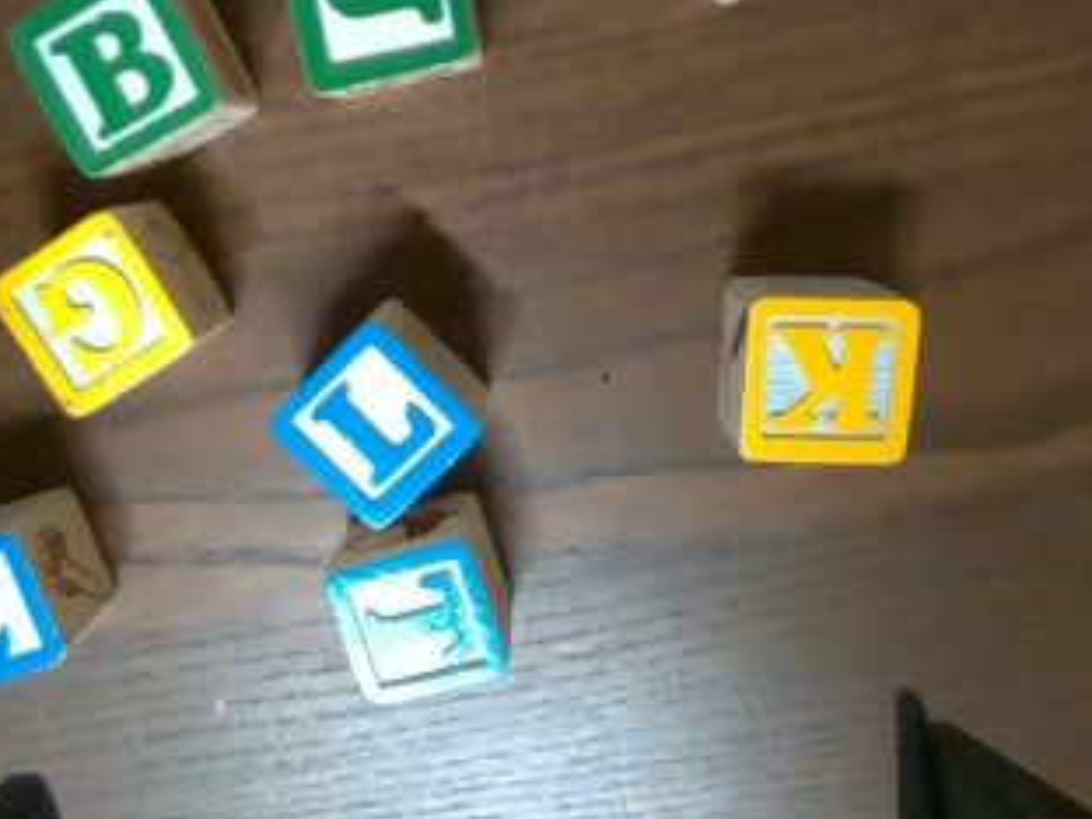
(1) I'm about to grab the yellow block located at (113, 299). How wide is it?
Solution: approx. 3.8 cm
